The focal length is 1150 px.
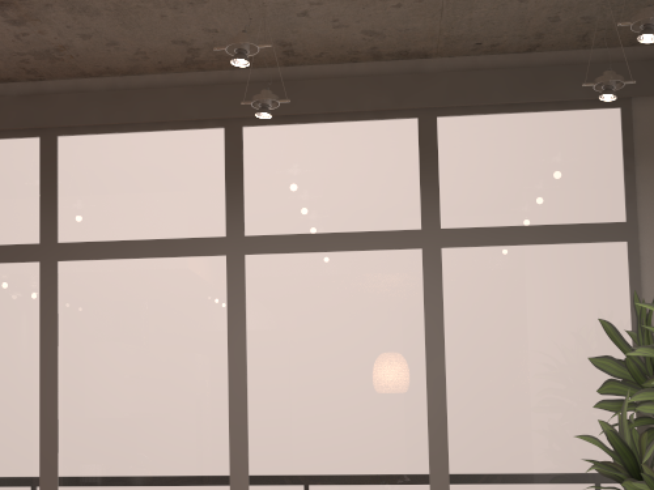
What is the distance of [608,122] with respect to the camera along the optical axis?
6066 millimetres

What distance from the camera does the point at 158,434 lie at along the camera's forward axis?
19.6ft

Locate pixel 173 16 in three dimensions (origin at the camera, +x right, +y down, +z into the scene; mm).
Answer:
(-715, -1060, 5366)

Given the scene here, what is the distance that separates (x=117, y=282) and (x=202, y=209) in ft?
1.97

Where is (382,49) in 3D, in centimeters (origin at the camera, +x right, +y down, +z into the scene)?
(28, -100, 598)

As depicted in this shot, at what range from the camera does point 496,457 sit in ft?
19.2

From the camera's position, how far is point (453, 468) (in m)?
5.86

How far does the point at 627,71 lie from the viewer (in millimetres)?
6055

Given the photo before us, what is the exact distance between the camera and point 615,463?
16.8ft

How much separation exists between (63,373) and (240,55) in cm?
234

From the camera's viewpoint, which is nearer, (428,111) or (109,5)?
(109,5)

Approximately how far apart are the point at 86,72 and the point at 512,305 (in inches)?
101

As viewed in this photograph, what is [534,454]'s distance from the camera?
5.85 meters

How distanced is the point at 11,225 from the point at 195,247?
1.03 meters

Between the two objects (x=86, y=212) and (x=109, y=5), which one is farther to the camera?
(x=86, y=212)

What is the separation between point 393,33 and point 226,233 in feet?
4.38

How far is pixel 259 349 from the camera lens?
19.7 ft

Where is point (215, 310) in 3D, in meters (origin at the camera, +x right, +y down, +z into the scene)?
(-0.59, 0.34, 6.04)

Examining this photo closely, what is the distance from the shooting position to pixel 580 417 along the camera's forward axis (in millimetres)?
5864

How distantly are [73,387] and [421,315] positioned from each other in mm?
1870

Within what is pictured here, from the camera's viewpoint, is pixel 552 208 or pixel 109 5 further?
pixel 552 208
